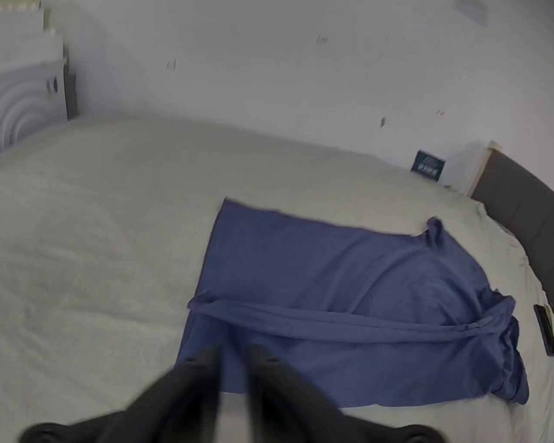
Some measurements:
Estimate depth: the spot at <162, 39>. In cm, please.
83.6
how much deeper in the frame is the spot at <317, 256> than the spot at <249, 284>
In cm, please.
7.2
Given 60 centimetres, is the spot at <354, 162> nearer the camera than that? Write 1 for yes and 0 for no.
0
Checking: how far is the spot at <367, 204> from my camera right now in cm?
60.5
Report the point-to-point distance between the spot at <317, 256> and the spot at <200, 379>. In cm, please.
32.5
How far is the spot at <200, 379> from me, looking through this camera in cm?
7.2
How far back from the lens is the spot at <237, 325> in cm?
25.6
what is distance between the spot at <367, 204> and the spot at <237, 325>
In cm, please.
47.3
